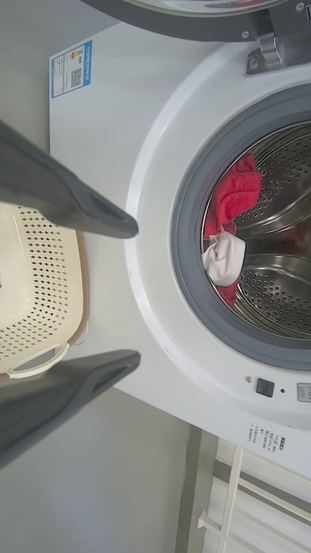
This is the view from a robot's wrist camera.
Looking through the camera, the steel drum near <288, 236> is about 641 millimeters away.
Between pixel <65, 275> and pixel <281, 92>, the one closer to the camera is pixel <281, 92>.
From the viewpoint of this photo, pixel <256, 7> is 236 millimeters away.
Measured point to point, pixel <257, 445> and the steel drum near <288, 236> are 457 millimeters apart.
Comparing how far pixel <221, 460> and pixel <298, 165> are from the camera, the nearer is pixel <298, 165>.
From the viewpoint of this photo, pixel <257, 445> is 358 millimeters away.
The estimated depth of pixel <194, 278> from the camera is 420 millimeters.
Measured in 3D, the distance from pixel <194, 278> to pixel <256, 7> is 295 millimeters.
